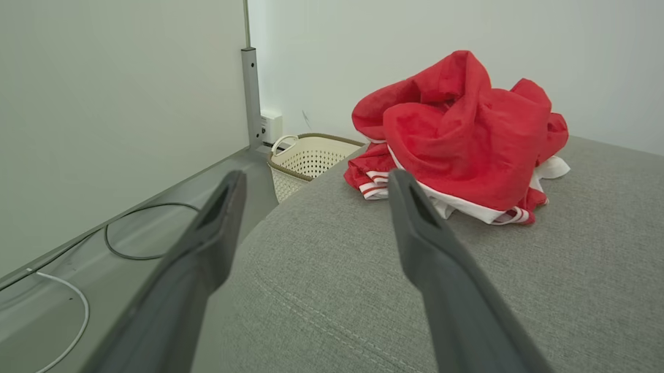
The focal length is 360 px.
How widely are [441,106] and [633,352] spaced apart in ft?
0.697

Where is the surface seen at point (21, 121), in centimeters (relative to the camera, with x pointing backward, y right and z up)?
(-54.6, -51.8, 10.6)

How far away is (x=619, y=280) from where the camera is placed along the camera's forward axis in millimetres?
263

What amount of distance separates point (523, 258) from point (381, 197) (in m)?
0.128

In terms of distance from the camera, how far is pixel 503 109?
28.7 centimetres

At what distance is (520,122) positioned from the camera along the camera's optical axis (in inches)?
10.96

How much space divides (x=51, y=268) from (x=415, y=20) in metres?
0.897

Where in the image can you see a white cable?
(86,314)

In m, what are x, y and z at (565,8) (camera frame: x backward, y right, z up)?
(-0.583, 0.393, 0.299)

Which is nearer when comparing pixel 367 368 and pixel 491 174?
pixel 367 368

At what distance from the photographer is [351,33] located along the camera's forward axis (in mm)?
816

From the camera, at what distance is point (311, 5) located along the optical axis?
2.772 ft

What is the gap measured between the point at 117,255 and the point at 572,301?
79.7 cm

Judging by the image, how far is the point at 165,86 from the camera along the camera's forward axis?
2.475ft

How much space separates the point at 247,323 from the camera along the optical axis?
0.293 meters

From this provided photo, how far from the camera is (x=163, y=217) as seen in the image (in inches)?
34.03

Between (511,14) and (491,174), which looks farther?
(511,14)

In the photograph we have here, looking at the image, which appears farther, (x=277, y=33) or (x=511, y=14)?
(x=277, y=33)
